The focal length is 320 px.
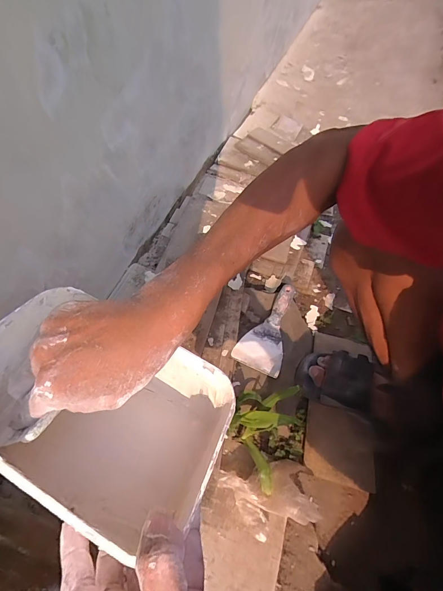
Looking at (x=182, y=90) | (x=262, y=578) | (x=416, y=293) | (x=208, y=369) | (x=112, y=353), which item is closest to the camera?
(x=112, y=353)

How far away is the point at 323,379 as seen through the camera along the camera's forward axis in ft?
2.045

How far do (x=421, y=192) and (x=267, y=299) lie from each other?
476mm

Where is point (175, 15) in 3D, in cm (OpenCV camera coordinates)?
(-8.7, -52.5, 59.3)

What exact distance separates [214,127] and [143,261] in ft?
1.691

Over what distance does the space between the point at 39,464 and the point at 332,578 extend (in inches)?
19.93

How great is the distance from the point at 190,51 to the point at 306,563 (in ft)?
3.181

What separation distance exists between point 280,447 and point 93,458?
16.00 inches

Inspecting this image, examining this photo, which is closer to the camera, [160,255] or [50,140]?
[50,140]

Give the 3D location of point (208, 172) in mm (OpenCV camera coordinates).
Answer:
(-40, -372, 959)

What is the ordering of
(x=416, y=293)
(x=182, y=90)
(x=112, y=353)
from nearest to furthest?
(x=112, y=353)
(x=416, y=293)
(x=182, y=90)

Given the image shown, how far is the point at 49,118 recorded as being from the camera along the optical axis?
0.417 meters

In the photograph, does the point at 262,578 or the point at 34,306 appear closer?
the point at 34,306

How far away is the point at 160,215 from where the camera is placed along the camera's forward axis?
2.567ft

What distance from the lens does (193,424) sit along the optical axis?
12.16 inches

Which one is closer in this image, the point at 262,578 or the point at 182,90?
the point at 262,578

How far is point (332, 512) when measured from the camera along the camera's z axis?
549 mm

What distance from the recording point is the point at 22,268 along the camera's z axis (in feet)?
1.459

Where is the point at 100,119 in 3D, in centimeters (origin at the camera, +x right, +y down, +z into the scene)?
(-19.5, -28.3, 50.9)

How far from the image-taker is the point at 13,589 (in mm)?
235

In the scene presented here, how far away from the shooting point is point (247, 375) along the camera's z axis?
59.3cm

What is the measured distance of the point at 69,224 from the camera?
503 mm

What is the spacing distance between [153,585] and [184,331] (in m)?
0.135
